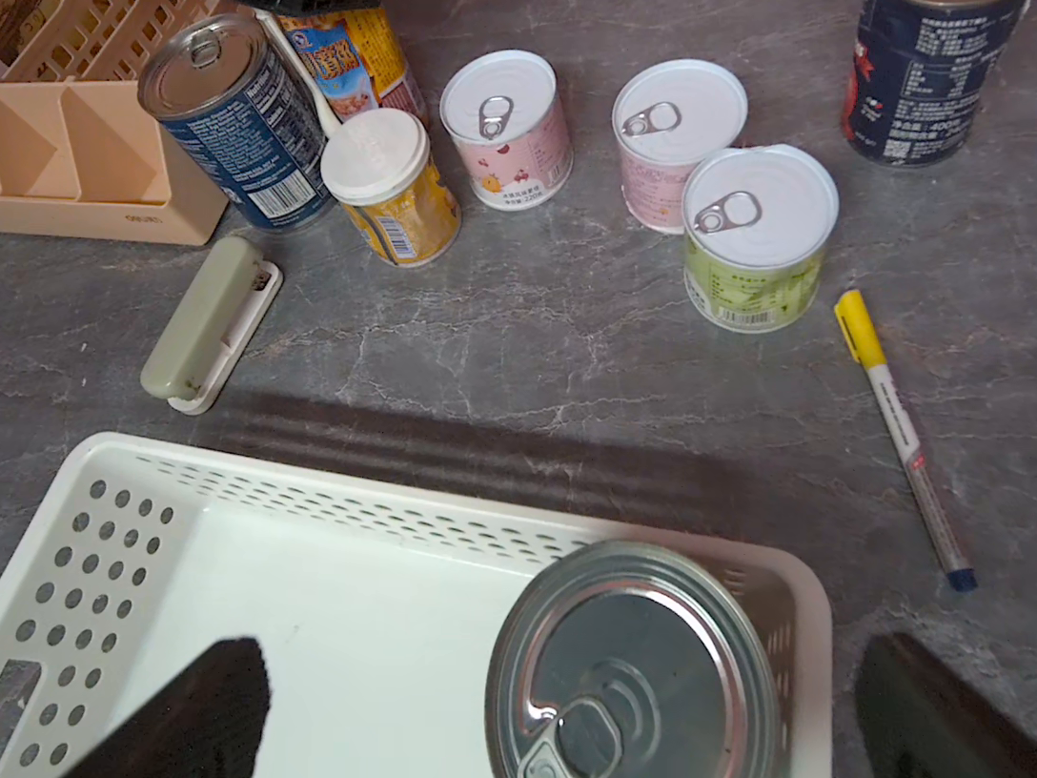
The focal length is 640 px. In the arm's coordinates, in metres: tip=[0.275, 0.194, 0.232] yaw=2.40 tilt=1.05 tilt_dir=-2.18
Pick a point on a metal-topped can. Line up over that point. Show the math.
Metal-topped can: pixel (635, 733)
Where the gripper would land: (641, 717)
Gap right in the image ~ -0.002 m
Gap up in the image ~ -0.004 m
Image right, in the arm's axes = (cos(yaw), sin(yaw)) = (cos(2.40), sin(2.40)) = (-0.737, 0.675)
Image up, in the arm's axes = (-sin(yaw), cos(yaw)) = (-0.675, -0.737)
Move = gap right * image right + gap up * image up = -0.002 * (-0.737, 0.675) + (-0.004) * (-0.675, -0.737) = (0.004, 0.002) m
Target = tip + move = (0.275, 0.194) + (0.004, 0.002) = (0.279, 0.196) m
Length of the move = sqrt(0.004**2 + 0.002**2) = 0.004 m
Lined up before moving (within 0.02 m)? 0.004 < 0.02, so yes
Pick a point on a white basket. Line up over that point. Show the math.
White basket: pixel (368, 578)
Where the gripper would land: (641, 717)
Gap right in the image ~ -0.148 m
Gap up in the image ~ 0.062 m
Image right, in the arm's axes = (cos(yaw), sin(yaw)) = (cos(2.40), sin(2.40)) = (-0.737, 0.675)
Image up, in the arm's axes = (-sin(yaw), cos(yaw)) = (-0.675, -0.737)
Move = gap right * image right + gap up * image up = -0.148 * (-0.737, 0.675) + 0.062 * (-0.675, -0.737) = (0.067, -0.146) m
Target = tip + move = (0.275, 0.194) + (0.067, -0.146) = (0.342, 0.048) m
Length of the move = sqrt(0.067**2 + (-0.146)**2) = 0.161 m
Lined up before moving (within 0.02 m)? 0.161 >= 0.02, so no
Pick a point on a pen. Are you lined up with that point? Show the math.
Pen: pixel (851, 312)
Where the gripper would land: (641, 717)
Gap right in the image ~ 0.113 m
Gap up in the image ~ 0.176 m
Image right, in the arm's axes = (cos(yaw), sin(yaw)) = (cos(2.40), sin(2.40)) = (-0.737, 0.675)
Image up, in the arm's axes = (-sin(yaw), cos(yaw)) = (-0.675, -0.737)
Move = gap right * image right + gap up * image up = 0.113 * (-0.737, 0.675) + 0.176 * (-0.675, -0.737) = (-0.202, -0.053) m
Target = tip + move = (0.275, 0.194) + (-0.202, -0.053) = (0.073, 0.141) m
Length of the move = sqrt((-0.202)**2 + (-0.053)**2) = 0.209 m
Lined up (within 0.02 m)? 0.209 >= 0.02, so no
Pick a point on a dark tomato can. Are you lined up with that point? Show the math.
Dark tomato can: pixel (222, 90)
Where the gripper would land: (641, 717)
Gap right in the image ~ -0.226 m
Gap up in the image ~ 0.300 m
Image right, in the arm's axes = (cos(yaw), sin(yaw)) = (cos(2.40), sin(2.40)) = (-0.737, 0.675)
Image up, in the arm's axes = (-sin(yaw), cos(yaw)) = (-0.675, -0.737)
Move = gap right * image right + gap up * image up = -0.226 * (-0.737, 0.675) + 0.300 * (-0.675, -0.737) = (-0.036, -0.374) m
Target = tip + move = (0.275, 0.194) + (-0.036, -0.374) = (0.239, -0.180) m
Length of the move = sqrt((-0.036)**2 + (-0.374)**2) = 0.376 m
Lined up (within 0.02 m)? 0.376 >= 0.02, so no
